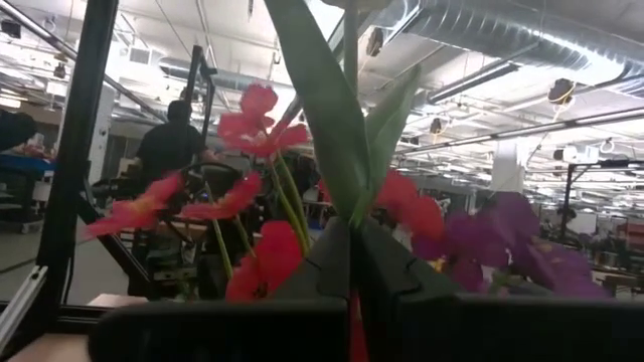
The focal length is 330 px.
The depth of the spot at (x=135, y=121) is 4.2 m.
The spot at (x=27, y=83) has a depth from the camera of 4.0 m.
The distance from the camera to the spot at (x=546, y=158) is 4.2 m.
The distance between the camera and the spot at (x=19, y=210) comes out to 3.4 m.
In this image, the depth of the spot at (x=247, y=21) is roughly 3.7 m.
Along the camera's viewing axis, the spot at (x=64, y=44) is 3.9 m out.
